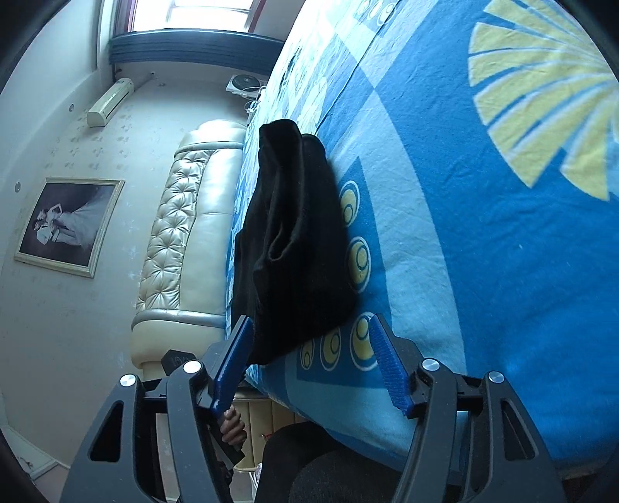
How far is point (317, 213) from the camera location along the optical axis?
0.493 feet

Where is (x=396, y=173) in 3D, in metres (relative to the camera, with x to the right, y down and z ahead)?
(0.048, -0.049, 0.124)

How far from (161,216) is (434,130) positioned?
62.38 inches

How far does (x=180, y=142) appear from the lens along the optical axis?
1717 millimetres

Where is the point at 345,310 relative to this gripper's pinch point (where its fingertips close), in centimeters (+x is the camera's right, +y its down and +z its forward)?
(2.0, -0.4, 1.9)

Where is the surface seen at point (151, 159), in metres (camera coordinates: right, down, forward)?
(-1.391, -0.868, 1.560)

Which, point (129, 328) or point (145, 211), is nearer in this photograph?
point (129, 328)

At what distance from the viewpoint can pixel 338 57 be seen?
0.219m

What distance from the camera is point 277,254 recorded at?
13.6 centimetres

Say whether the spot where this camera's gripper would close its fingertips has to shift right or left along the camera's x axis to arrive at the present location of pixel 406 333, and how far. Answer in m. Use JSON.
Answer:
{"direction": "right", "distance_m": 0.044}

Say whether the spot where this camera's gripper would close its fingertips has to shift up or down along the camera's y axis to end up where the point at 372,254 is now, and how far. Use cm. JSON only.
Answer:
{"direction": "up", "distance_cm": 4.0}

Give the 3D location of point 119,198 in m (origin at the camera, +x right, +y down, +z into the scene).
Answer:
(-1.521, -0.481, 1.356)

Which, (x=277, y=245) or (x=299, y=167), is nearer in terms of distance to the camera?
(x=277, y=245)

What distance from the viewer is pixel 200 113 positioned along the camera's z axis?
6.283 feet

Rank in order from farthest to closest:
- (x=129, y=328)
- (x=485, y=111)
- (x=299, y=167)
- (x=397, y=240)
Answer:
(x=129, y=328)
(x=299, y=167)
(x=397, y=240)
(x=485, y=111)

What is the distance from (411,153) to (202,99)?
2867mm

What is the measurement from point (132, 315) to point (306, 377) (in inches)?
59.41

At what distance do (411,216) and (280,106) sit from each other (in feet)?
1.957

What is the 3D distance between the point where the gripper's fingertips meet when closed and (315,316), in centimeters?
2.2

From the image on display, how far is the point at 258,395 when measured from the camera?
97.3cm

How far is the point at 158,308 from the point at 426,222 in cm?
129.7

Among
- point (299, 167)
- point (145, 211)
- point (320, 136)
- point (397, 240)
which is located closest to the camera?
point (397, 240)

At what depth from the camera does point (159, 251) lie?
1.177 meters

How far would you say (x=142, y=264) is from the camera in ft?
4.224

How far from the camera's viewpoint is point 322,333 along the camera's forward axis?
0.182 meters

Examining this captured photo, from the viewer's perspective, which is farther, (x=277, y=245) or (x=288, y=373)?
(x=288, y=373)

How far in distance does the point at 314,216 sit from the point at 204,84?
3154mm
